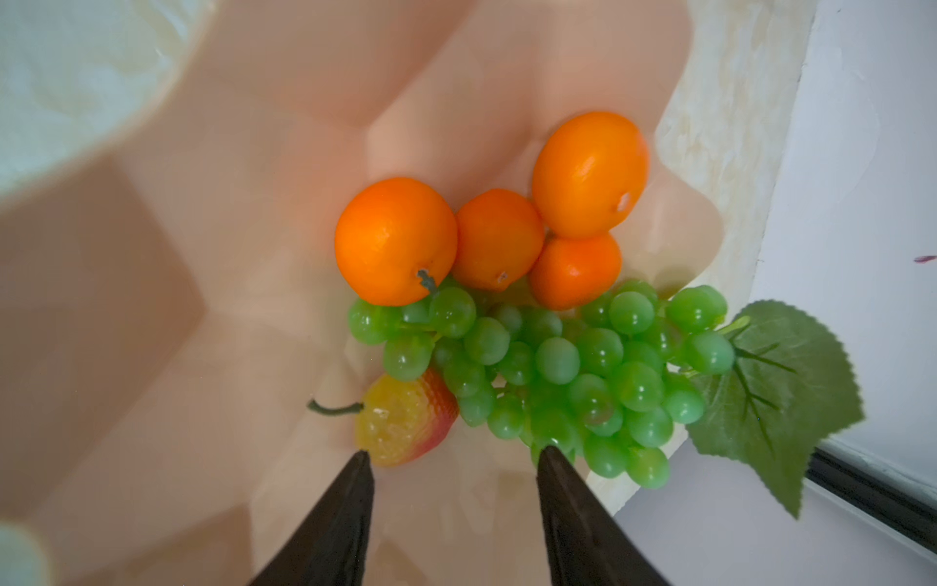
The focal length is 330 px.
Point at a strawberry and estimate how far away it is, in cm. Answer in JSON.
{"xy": [400, 427], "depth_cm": 13.0}
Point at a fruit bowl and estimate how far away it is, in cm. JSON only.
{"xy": [203, 254], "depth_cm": 8.4}
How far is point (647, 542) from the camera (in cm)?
41.2
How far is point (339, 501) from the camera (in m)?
0.074
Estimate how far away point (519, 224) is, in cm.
12.6
